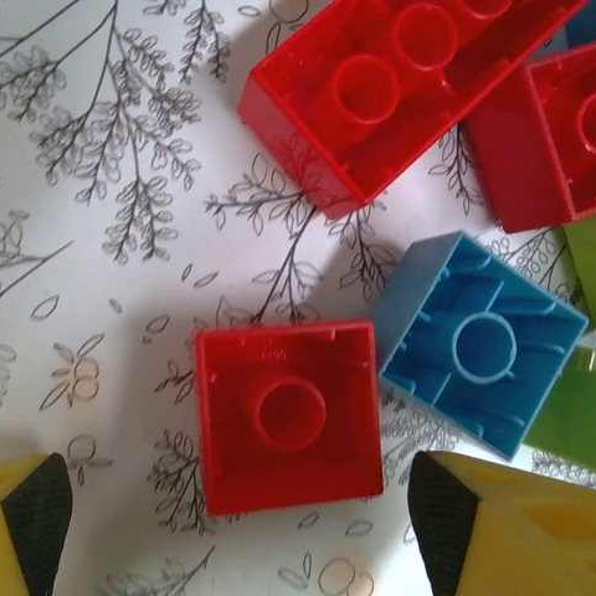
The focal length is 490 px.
> Suppose a half-photo thumbnail must include the blue brick near (481, 342). Which half, right or left, should it show?
1: left 2: right
2: right
> Would a small move of the gripper to the camera's left take it farther from the blue brick near (481, 342)?
1: yes 2: no
1: yes
> Between the lime green brick near (589, 424) and the small red brick near (288, 416), which would min() with key set to pixel x return, the lime green brick near (589, 424) or the small red brick near (288, 416)?
1: the lime green brick 2: the small red brick
2: the small red brick
> If you reflected this image in a mirror held along its side edge, would the reflection show the lime green brick near (589, 424) to the left or right of the small red brick near (288, 416)?
1: right 2: left
2: left
